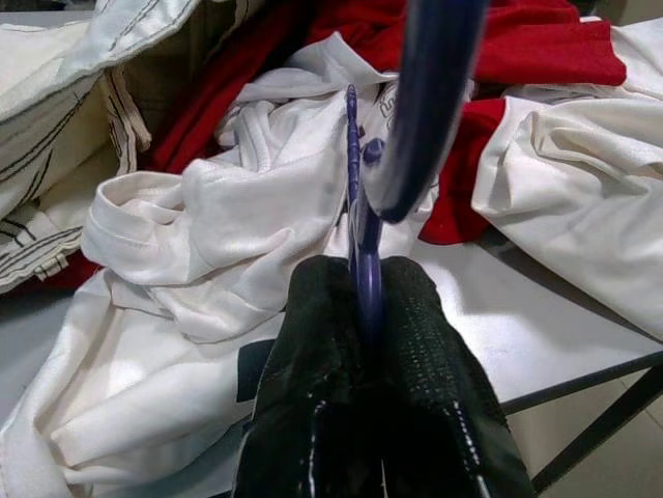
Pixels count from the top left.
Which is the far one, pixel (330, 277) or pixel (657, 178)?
Pixel (657, 178).
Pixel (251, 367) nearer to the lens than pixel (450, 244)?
Yep.
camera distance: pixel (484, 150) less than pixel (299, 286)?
Nope.
